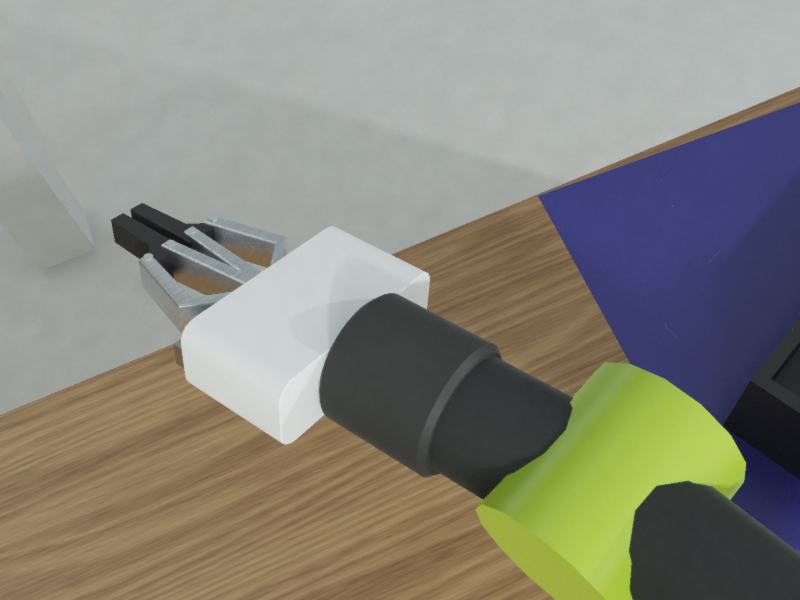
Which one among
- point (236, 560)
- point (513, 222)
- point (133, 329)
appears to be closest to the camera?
point (236, 560)

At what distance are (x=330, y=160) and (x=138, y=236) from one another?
1.438m

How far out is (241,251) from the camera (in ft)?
1.577

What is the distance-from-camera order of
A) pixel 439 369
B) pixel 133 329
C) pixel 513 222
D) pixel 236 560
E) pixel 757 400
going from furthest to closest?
pixel 133 329 > pixel 513 222 > pixel 236 560 > pixel 757 400 > pixel 439 369

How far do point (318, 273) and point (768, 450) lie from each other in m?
0.330

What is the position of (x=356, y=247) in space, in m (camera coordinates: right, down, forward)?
(-0.022, -0.026, 0.451)

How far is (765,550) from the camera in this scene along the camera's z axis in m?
0.309

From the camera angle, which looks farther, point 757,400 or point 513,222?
point 513,222

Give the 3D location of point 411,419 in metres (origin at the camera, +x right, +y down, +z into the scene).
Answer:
(0.005, 0.049, 0.371)

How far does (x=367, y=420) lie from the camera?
38.5cm

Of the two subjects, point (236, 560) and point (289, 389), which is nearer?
point (289, 389)

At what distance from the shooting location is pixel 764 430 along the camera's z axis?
56.2 cm

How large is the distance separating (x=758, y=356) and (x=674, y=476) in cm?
31.9

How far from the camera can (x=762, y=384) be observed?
20.84 inches

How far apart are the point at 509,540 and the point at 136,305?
59.10 inches

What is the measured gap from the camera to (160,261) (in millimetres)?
455

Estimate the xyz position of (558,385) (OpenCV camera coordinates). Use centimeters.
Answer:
(11.0, 5.9, 62.2)

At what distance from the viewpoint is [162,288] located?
435mm

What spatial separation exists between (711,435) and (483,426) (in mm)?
87

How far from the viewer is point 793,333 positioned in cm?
54.3

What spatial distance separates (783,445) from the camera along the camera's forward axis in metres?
0.558

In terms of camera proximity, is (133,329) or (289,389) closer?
(289,389)

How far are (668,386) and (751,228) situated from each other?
36.7 centimetres
